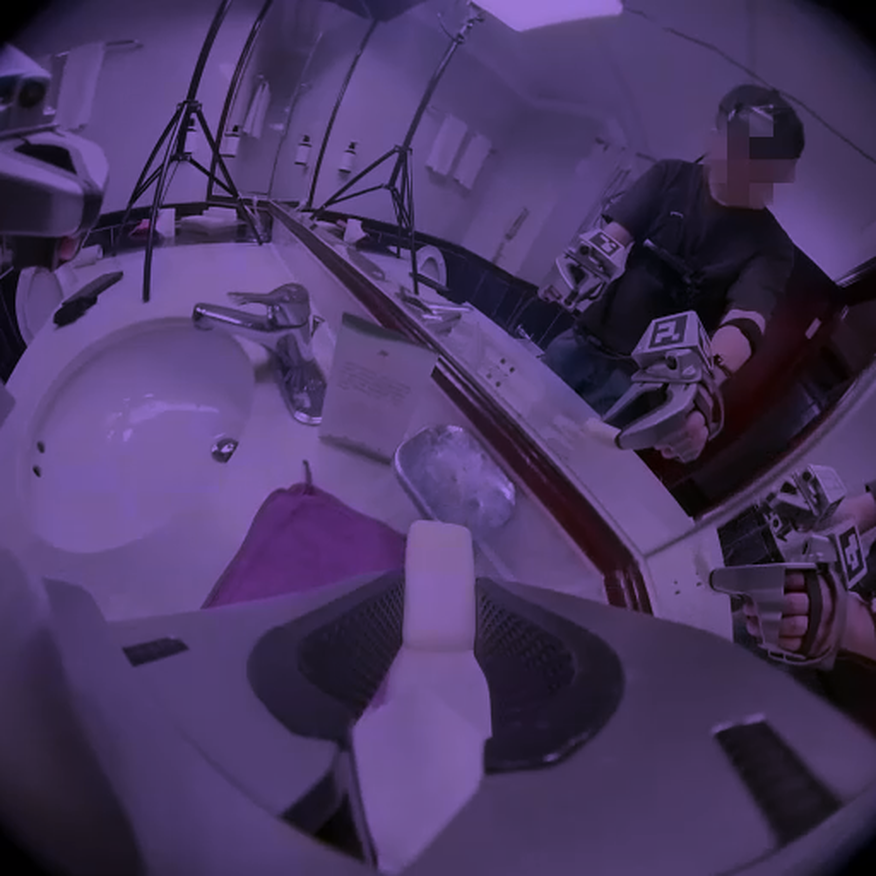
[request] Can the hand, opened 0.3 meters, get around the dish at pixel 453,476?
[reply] Yep.
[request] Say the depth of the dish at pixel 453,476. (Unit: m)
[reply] Somewhere near 0.213 meters.
